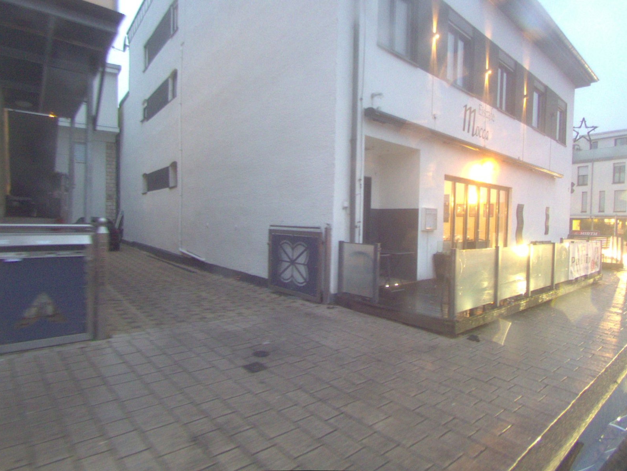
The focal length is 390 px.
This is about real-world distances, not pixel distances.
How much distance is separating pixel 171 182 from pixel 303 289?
9.52m

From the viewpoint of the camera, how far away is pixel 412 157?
859 centimetres

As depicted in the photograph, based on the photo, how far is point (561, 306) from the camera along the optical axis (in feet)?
23.9

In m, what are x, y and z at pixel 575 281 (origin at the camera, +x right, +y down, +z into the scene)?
(5.79, 0.97, 8.67)

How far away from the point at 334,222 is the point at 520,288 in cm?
340

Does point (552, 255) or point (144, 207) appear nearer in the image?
point (552, 255)

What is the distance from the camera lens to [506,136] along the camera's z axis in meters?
11.5

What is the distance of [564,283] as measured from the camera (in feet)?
27.0

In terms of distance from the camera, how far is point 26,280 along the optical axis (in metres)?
4.05

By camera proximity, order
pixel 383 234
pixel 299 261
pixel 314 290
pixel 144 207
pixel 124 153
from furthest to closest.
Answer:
pixel 124 153 > pixel 144 207 > pixel 383 234 > pixel 299 261 > pixel 314 290

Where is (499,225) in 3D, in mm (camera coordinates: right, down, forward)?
(5596, -284, 11734)

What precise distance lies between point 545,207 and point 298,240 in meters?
11.2

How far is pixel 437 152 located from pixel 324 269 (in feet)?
13.4

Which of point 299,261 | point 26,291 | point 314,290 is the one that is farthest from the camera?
point 299,261

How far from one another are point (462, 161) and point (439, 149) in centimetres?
115

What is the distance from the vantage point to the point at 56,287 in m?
4.20

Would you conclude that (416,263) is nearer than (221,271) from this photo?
Yes

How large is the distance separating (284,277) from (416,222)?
3.11 m

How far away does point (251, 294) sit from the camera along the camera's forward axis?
7.74m

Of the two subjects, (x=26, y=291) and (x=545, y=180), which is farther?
(x=545, y=180)

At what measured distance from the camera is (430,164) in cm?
866

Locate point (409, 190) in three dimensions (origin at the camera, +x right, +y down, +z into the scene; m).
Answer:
(2.13, -0.95, 8.67)

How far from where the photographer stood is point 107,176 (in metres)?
22.7
